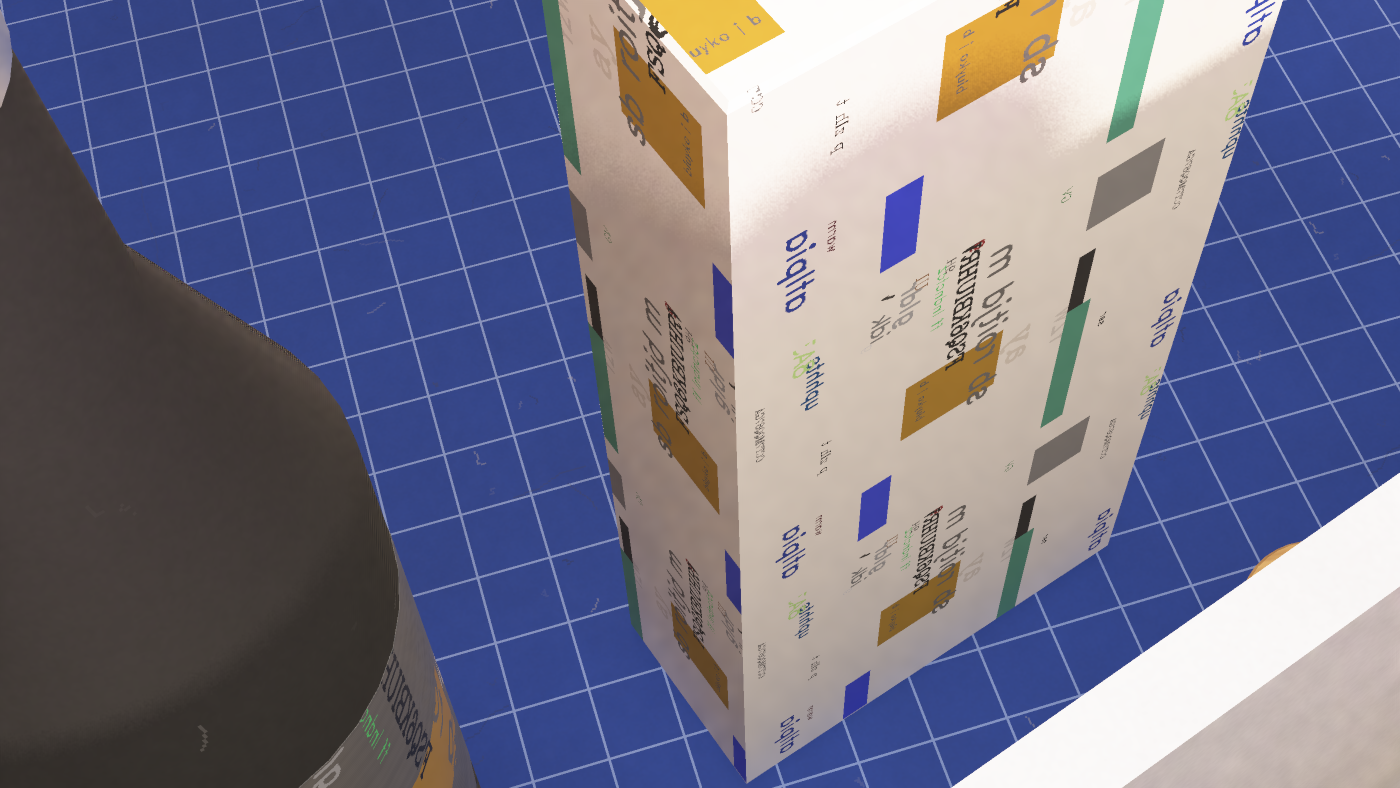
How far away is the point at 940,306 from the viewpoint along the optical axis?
0.819ft

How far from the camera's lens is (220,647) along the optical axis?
0.665 ft

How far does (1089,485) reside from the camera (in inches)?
13.26

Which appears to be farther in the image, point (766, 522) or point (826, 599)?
point (826, 599)

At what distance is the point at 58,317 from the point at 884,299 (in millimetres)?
104

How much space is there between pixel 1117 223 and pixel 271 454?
0.393 ft

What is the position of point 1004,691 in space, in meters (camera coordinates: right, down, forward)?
(0.055, 0.054, 0.355)

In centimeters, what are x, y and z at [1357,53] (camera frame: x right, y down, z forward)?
(14.4, -7.4, 43.0)

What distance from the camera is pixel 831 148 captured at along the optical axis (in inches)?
8.11

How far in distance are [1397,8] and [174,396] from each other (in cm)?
33.2

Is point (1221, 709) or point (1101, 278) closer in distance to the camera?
point (1221, 709)

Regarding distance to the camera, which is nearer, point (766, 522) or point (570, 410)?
point (766, 522)

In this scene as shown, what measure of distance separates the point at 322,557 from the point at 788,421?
65 mm

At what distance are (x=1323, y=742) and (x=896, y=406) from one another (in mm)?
73

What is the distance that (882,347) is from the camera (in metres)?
0.249

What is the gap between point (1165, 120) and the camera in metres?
0.248

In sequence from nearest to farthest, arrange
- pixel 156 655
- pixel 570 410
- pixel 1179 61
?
pixel 156 655 < pixel 1179 61 < pixel 570 410

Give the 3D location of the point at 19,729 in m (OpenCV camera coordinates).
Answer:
(-0.069, 0.034, 0.201)

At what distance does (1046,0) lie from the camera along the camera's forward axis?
209 millimetres

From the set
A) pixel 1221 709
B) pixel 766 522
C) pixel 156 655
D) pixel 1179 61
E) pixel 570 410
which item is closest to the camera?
pixel 1221 709

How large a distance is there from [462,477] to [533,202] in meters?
0.067

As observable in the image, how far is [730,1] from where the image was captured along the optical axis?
0.197 meters

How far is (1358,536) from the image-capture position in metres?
0.181
